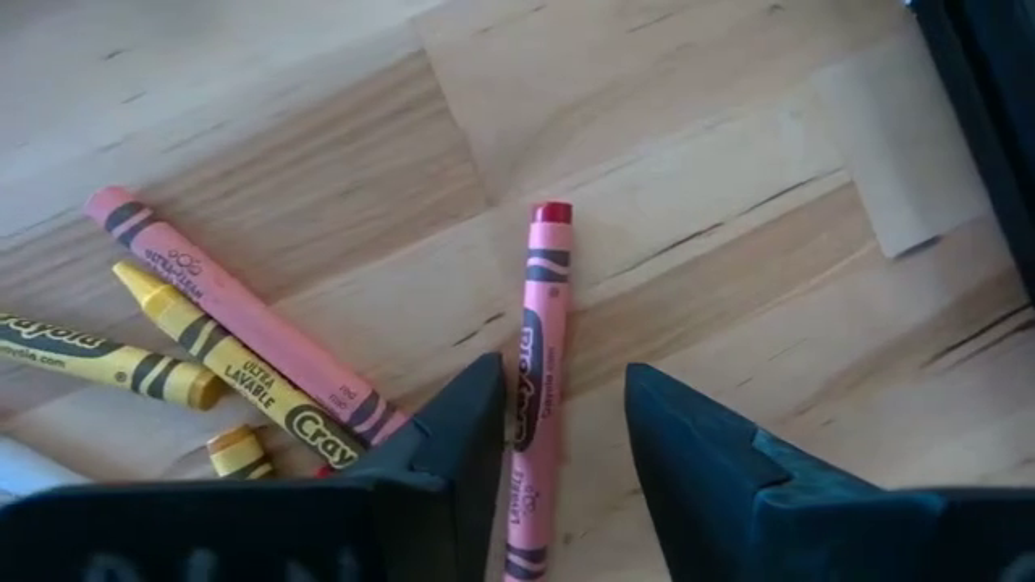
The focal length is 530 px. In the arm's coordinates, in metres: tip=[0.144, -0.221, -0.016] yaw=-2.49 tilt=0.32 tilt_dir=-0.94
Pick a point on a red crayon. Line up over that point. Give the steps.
Red crayon: pixel (534, 346)
Spot straight below the gripper: (576, 380)
Offset right in the image ≈ -0.010 m
Offset up in the image ≈ 0.007 m
Image right, in the arm's axes = (cos(yaw), sin(yaw)) = (cos(-2.49), sin(-2.49)) = (-0.795, -0.606)
Image up, in the arm's axes = (-sin(yaw), cos(yaw)) = (0.606, -0.795)
Move = offset right * image right + offset up * image up = -0.010 * (-0.795, -0.606) + 0.007 * (0.606, -0.795) = (0.012, 0.000) m
New position = tip + move = (0.144, -0.221) + (0.012, 0.000) = (0.156, -0.221) m
Distance to move = sqrt(0.012^2 + 0.000^2) = 0.012 m
Lined up already (within 0.02 m)? 0.012 < 0.02, so yes
